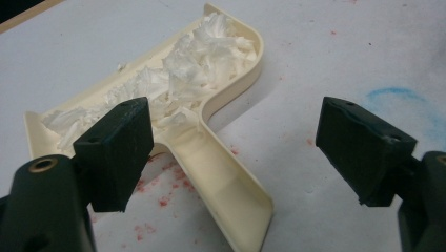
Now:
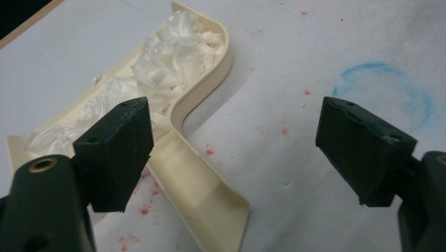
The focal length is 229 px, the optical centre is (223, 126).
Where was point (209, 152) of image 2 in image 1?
[234, 152]
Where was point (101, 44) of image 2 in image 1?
[127, 34]
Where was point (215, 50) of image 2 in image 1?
[245, 56]
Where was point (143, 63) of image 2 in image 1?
[176, 58]
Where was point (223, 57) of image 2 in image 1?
[257, 63]
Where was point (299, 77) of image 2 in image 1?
[326, 92]
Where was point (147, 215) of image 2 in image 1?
[166, 207]
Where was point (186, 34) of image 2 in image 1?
[221, 35]
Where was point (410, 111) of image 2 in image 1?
[433, 138]
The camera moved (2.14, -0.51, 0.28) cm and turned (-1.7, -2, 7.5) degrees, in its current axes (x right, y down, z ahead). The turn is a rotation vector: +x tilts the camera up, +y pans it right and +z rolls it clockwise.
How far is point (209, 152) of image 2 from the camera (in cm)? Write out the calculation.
Match in image 1: (234, 152)
Lens distortion: small
Without the rotation = (234, 152) rotated by (1.7, 2, -7.5) degrees = (245, 143)
Shift in x = 245 - 209 = 36 px
Pixels from centre = 245 - 223 = 22 px
Depth = (focal length · move right - pixels from centre · move ahead) / shift = (229 · 2.14 - 22 · 0.28) / 36 = (490.06 - 6.16) / 36 = 483.9 / 36 = 13.4 cm
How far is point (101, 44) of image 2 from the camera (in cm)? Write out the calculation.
Match in image 1: (127, 34)
Lens distortion: small
Without the rotation = (127, 34) rotated by (1.7, 2, -7.5) degrees = (124, 40)
Shift in x = 124 - 101 = 23 px
Pixels from centre = 124 - 223 = -99 px
Depth = (focal length · move right - pixels from centre · move ahead) / shift = (229 · 2.14 - (-99) · 0.28) / 23 = (490.06 - (-27.72)) / 23 = 517.78 / 23 = 22.5 cm
